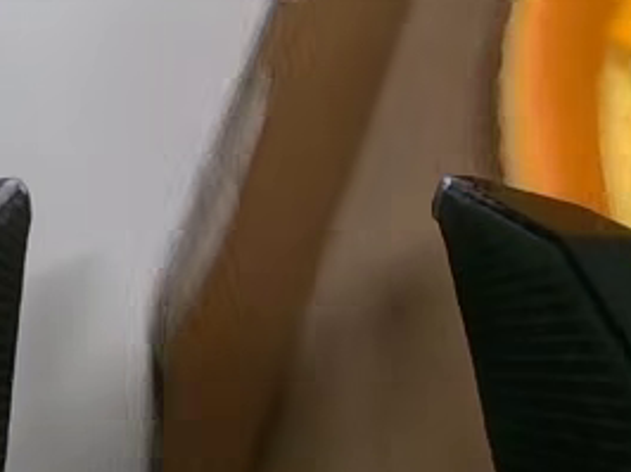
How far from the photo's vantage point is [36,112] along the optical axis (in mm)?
147

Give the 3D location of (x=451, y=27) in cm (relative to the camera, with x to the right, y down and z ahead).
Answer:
(2.2, -3.4, 15.5)

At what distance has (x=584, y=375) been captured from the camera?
76mm

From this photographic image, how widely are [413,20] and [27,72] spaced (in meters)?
0.065

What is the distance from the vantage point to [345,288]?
0.456 feet

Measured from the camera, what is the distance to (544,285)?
0.082 meters

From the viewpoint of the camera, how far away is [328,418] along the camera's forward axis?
0.427 feet

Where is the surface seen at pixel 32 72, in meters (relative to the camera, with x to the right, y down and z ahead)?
(-0.047, -0.027, 0.148)

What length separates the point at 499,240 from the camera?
93 millimetres

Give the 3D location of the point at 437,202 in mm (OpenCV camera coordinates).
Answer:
(14, -4, 116)

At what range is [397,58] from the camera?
0.499 ft

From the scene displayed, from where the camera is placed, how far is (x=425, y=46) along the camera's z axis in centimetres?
15.4

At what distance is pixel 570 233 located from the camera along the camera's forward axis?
8.2cm
